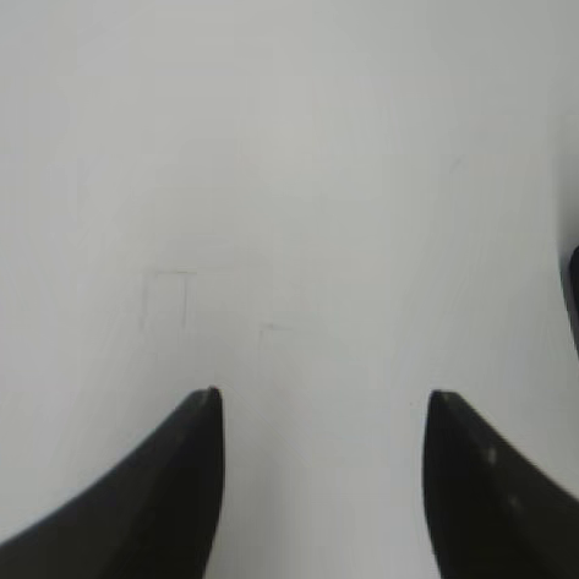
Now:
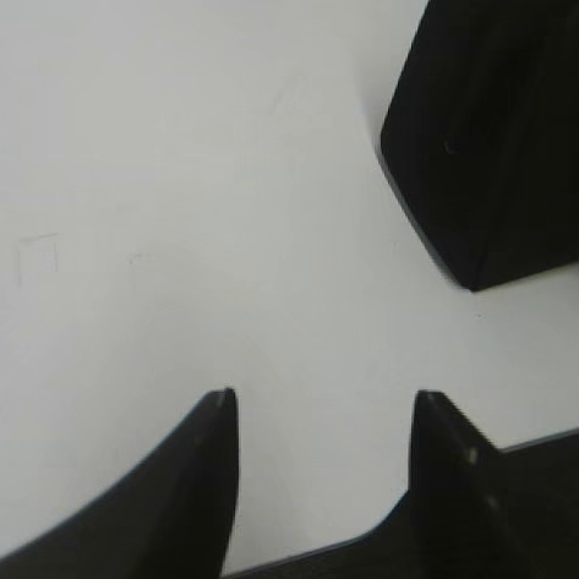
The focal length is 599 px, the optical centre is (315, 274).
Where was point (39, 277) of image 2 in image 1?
[163, 321]
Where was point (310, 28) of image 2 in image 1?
[514, 77]
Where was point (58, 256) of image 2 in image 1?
[186, 301]
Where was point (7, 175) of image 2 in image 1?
[150, 183]
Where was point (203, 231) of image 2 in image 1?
[345, 316]
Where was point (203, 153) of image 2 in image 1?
[362, 213]
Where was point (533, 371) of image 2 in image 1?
out of view
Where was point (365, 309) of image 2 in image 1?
hidden
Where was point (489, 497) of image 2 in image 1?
on the gripper
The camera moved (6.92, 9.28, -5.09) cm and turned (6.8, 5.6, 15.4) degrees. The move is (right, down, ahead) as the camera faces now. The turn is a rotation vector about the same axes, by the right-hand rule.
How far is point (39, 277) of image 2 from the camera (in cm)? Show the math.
Match in image 1: (163, 321)
Lens distortion: small
Corrected for the turn = (163, 321) rotated by (-6.8, -5.6, -15.4) degrees = (125, 444)
Disparity in y = 444 - 277 = 167 px
Pixels from centre = 444 - 274 = 170 px
Depth = (focal length * move down - pixels from centre * move ahead) / disparity = (599 * 9.28 - 170 * (-5.09)) / 167 = (5558.72 - (-865.3)) / 167 = 6424.02 / 167 = 38.5 cm
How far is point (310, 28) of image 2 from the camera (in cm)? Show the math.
Match in image 1: (514, 77)
Lens distortion: small
Corrected for the turn = (514, 77) rotated by (-6.8, -5.6, -15.4) degrees = (400, 121)
Disparity in y = 121 - 28 = 93 px
Pixels from centre = 121 - 274 = -153 px
Depth = (focal length * move down - pixels from centre * move ahead) / disparity = (599 * 9.28 - (-153) * (-5.09)) / 93 = (5558.72 - 778.77) / 93 = 4779.95 / 93 = 51.4 cm
